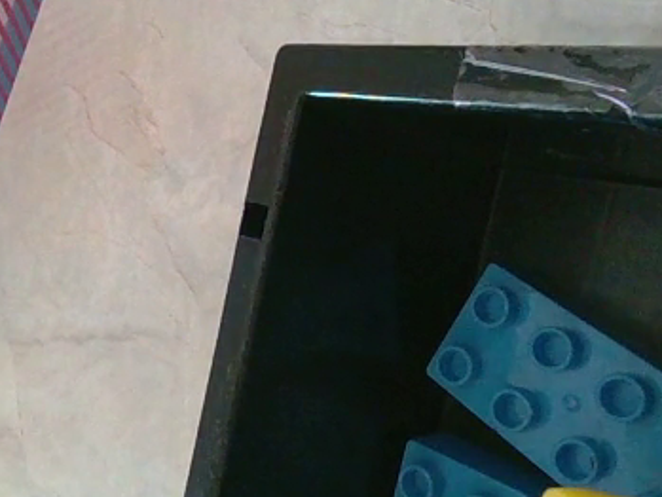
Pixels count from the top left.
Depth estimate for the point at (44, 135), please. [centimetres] 36.1 centimetres
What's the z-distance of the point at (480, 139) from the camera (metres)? 0.151 metres
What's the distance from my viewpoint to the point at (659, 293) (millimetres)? 173 millimetres
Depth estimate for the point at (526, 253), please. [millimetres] 193 millimetres
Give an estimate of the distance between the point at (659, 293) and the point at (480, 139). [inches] 2.2 inches
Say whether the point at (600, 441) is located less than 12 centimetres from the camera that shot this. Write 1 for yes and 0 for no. 0
